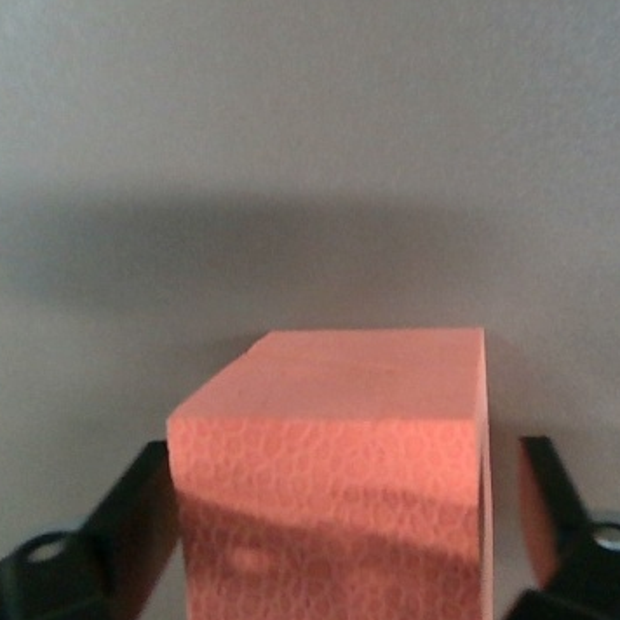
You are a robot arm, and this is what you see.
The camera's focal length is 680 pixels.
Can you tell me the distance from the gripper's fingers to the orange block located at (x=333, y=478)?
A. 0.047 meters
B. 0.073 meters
A.
